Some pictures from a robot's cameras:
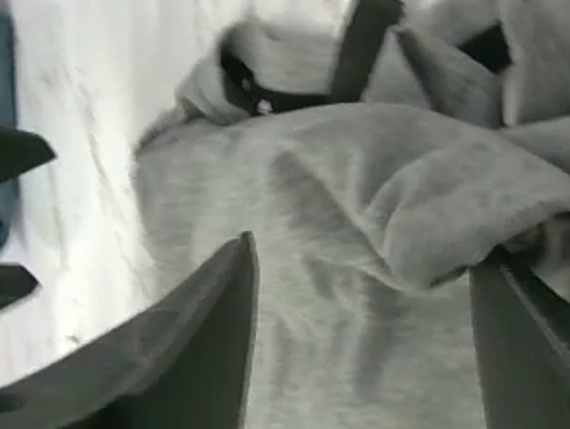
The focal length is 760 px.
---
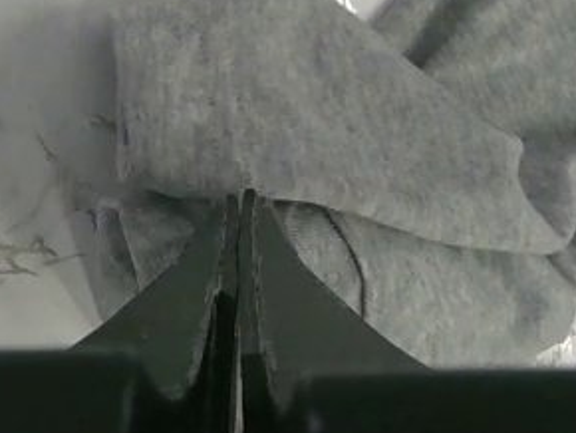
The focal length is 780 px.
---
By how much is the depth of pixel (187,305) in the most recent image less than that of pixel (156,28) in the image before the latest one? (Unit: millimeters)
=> 271
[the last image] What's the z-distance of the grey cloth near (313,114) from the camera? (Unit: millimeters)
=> 181
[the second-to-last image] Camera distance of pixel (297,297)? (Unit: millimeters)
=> 212
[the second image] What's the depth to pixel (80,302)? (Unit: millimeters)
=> 194
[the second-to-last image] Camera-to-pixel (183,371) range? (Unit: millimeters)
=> 94
